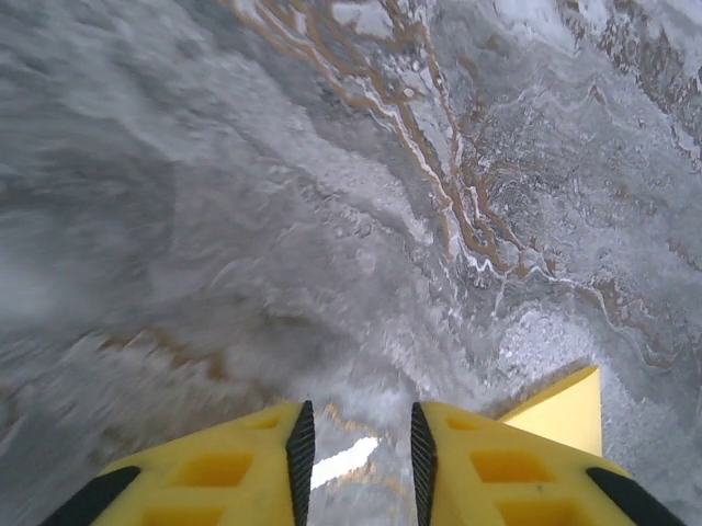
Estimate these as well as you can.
If I'm looking through this camera, how far away is the spot at pixel 249,152? [cm] Return JSON. -> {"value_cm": 9.1}
How far off is the spot at pixel 464,477 from whoever took this picture? [cm] Return JSON. -> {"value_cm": 6.1}
Estimate the real-world distance between the spot at pixel 112,408 and the spot at pixel 464,477. [cm] Return JSON. -> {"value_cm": 6.7}
What is the depth value of the spot at pixel 112,408? [cm] Return JSON. -> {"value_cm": 8.3}
Roughly how much farther back than the spot at pixel 589,479 is the spot at pixel 263,295? [cm] Return JSON. -> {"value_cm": 3.6}
So is the spot at pixel 603,166 further from the camera than 7 cm, would you say? Return JSON. -> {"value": true}
Estimate the camera's range to the spot at pixel 580,32. [cm] Return JSON. -> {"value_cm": 14.2}
Checking: how far is the spot at pixel 589,479 from the spot at pixel 249,152? [cm] Return JSON. -> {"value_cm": 8.4}
